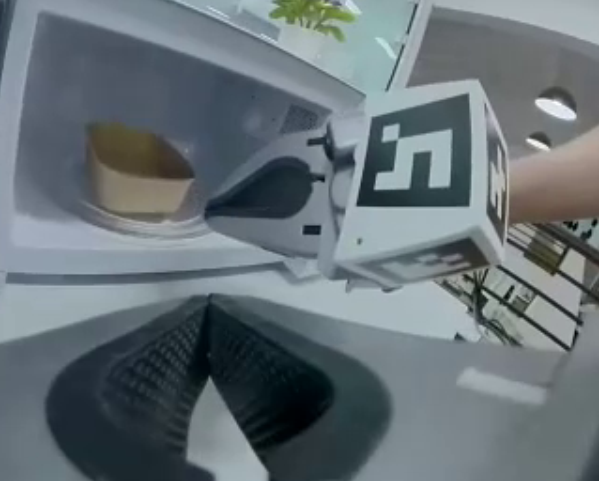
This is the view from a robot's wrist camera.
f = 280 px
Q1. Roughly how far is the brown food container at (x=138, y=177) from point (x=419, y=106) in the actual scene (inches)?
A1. 9.2

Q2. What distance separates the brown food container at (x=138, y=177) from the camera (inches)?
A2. 9.0

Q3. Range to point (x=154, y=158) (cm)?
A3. 34.9

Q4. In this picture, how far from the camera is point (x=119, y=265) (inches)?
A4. 9.0

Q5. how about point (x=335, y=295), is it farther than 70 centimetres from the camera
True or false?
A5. false

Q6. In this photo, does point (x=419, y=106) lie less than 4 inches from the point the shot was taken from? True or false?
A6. false

